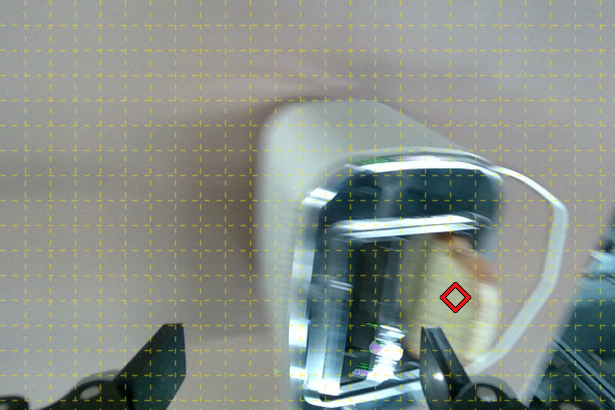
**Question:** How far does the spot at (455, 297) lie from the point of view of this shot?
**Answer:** 27.6 cm

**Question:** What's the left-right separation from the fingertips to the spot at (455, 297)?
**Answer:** Right 9.7 cm

